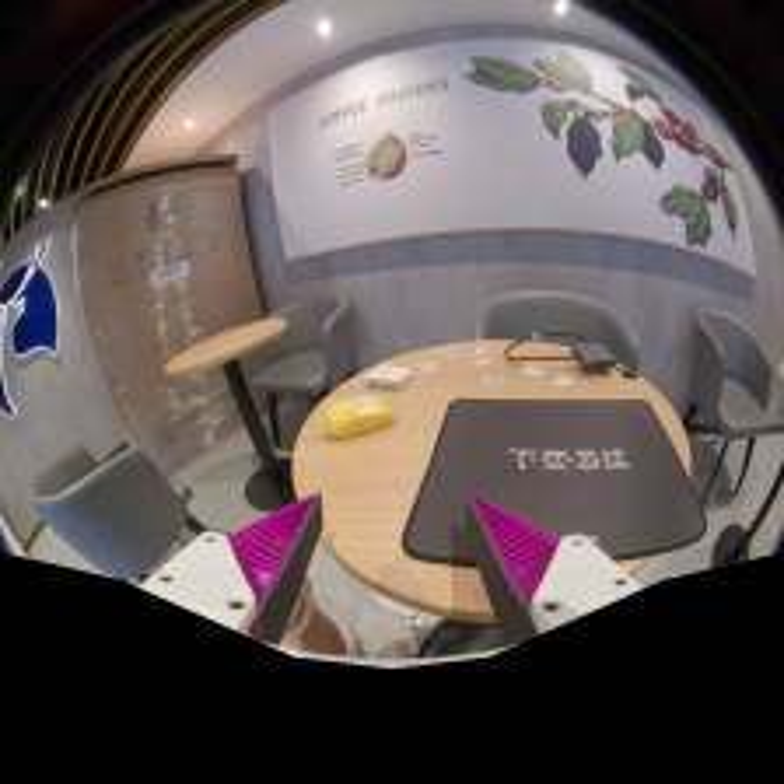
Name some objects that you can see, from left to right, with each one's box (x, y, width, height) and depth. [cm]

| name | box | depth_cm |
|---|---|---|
| small round wooden table | [164, 318, 130, 193] | 145.9 |
| gray chair | [248, 294, 109, 150] | 189.2 |
| small round wooden table | [294, 340, 396, 283] | 30.0 |
| yellow pouch | [326, 396, 66, 45] | 37.9 |
| black desk mat | [402, 399, 305, 168] | 24.7 |
| gray chair | [476, 290, 164, 84] | 113.9 |

